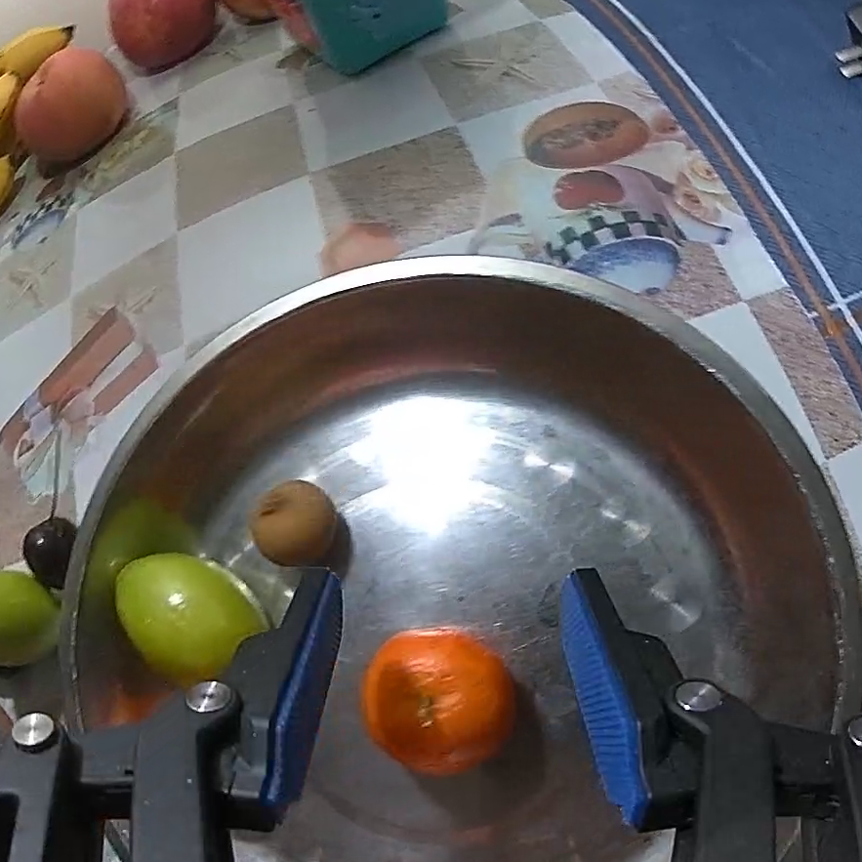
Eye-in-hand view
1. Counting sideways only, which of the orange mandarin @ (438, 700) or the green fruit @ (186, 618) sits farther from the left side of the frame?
the orange mandarin
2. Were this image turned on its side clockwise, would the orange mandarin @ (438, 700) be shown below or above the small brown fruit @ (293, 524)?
below
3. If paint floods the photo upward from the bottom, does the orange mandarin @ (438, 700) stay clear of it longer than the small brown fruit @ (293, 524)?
no
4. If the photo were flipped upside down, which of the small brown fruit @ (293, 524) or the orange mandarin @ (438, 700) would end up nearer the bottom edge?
the small brown fruit
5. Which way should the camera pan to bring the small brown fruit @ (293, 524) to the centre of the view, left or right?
left
